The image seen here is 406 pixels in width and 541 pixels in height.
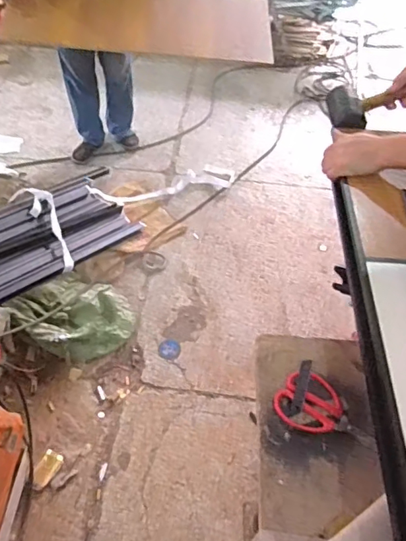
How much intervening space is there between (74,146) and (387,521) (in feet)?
8.203

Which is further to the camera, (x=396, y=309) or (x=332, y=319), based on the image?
(x=332, y=319)

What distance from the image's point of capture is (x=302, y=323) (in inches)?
77.98

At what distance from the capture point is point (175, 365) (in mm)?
1847

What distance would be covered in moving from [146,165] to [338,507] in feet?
7.272

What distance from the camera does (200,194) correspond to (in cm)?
252.3

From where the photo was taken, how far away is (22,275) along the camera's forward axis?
5.768ft

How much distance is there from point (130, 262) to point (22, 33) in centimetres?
97.0

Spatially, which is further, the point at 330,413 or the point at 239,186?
the point at 239,186

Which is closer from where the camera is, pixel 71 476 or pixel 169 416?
pixel 71 476

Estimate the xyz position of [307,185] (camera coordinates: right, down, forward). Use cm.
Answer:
(54.0, -43.9, 263.6)

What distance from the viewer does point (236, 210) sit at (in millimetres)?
2468

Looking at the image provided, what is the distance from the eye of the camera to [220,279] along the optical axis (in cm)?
214.3

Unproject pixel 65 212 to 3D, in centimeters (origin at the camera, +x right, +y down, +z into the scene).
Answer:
(-60.1, -25.2, 218.4)

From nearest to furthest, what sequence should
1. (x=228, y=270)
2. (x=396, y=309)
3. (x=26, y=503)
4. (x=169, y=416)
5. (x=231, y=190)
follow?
(x=396, y=309), (x=26, y=503), (x=169, y=416), (x=228, y=270), (x=231, y=190)

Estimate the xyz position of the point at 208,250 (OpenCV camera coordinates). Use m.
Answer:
(0.025, -0.089, 2.260)

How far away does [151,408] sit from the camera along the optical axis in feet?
5.656

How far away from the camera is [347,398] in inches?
31.82

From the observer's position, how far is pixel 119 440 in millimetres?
1610

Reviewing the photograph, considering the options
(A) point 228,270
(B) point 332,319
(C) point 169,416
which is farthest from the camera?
(A) point 228,270

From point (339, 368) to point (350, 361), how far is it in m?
0.025

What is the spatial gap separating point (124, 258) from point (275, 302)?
26.29 inches

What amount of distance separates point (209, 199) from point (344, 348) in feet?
5.625
